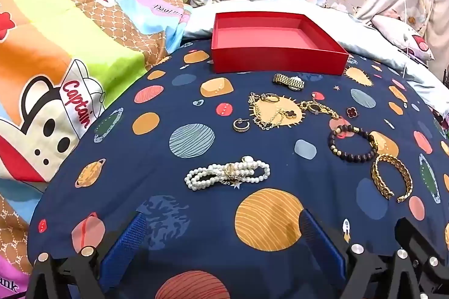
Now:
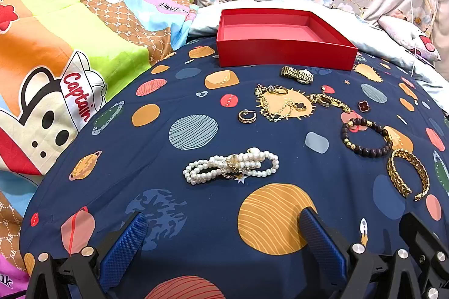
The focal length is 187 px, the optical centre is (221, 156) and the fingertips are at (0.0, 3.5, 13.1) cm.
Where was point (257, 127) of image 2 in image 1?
[250, 135]
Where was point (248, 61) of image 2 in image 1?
[242, 68]
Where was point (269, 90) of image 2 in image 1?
[262, 98]
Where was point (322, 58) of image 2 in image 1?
[313, 64]
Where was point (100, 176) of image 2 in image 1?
[106, 183]
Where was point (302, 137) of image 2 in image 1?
[292, 145]
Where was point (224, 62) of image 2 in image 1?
[218, 69]
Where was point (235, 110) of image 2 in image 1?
[230, 119]
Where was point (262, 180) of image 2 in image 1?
[256, 185]
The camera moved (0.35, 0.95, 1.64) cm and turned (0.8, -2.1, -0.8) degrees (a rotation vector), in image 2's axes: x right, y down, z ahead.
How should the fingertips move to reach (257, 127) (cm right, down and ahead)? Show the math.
In image 1: (250, 135)
Lens distortion: too large to triangulate
Estimated depth ≈ 17.1 cm
Right of the camera = (x - centre x) · depth / focal length = (257 - 221) · 17.1 / 187 = 3.3 cm
Down from the camera = (y - centre y) · depth / focal length = (127 - 156) · 17.1 / 187 = -2.7 cm
From the fingertips = (right, down, depth) - fingertips = (3.3, -2.7, 17.1) - (0.0, 3.5, 13.1) = (3.3, -6.2, 4.0) cm
Between the fingers? no
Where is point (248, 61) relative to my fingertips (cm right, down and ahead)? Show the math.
In image 1: (242, 68)
Lens distortion: too large to triangulate
Estimated depth ≈ 26.2 cm
Right of the camera ≈ 4.3 cm
Down from the camera ≈ -14.8 cm
From the fingertips = (right, down, depth) - fingertips = (4.3, -14.8, 26.2) - (0.0, 3.5, 13.1) = (4.3, -18.3, 13.1) cm
Between the fingers? no
